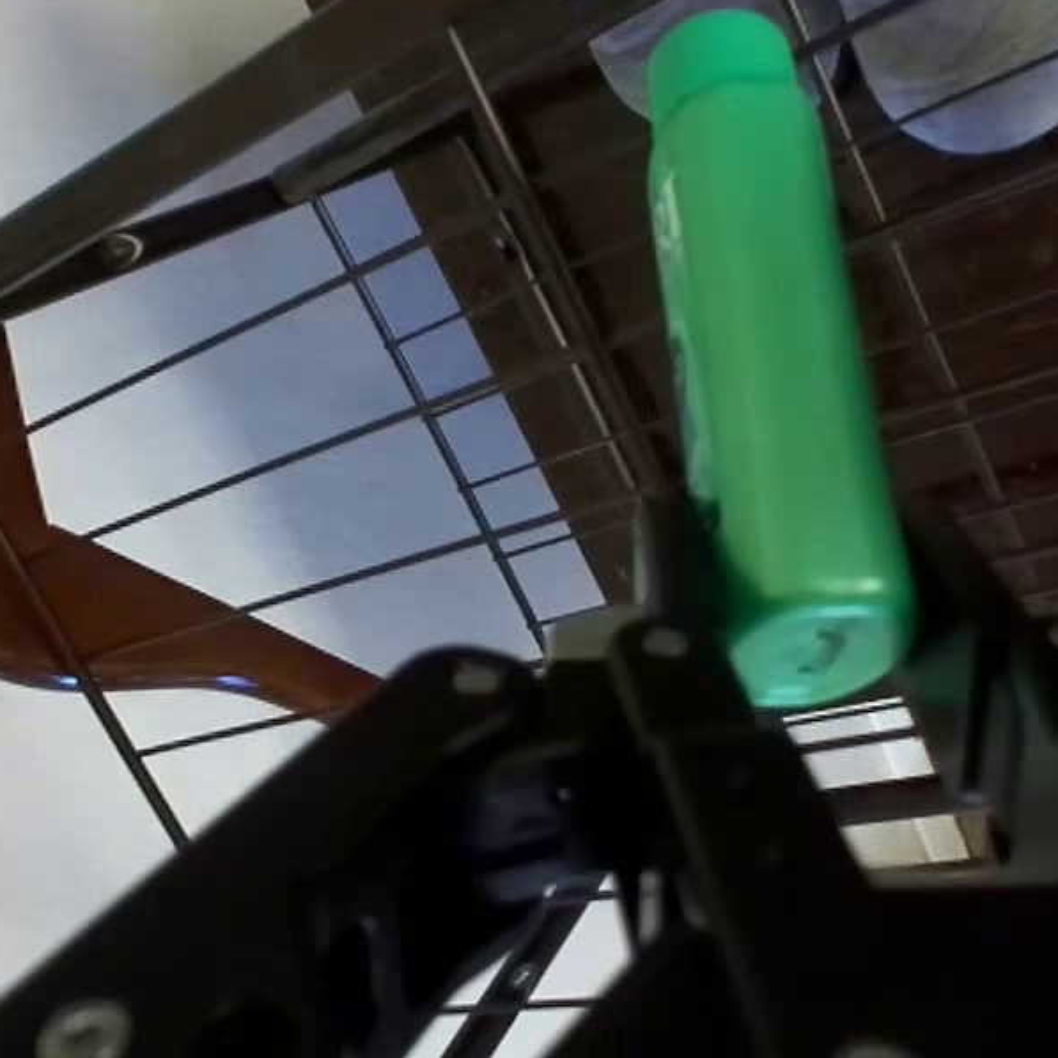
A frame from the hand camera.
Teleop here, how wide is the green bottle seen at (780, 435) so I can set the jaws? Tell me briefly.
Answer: The span of the green bottle seen at (780, 435) from edge to edge is 2.4 cm.
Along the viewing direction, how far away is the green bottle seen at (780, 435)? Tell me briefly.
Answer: From the viewpoint of this photo, the green bottle seen at (780, 435) is 16.1 cm away.
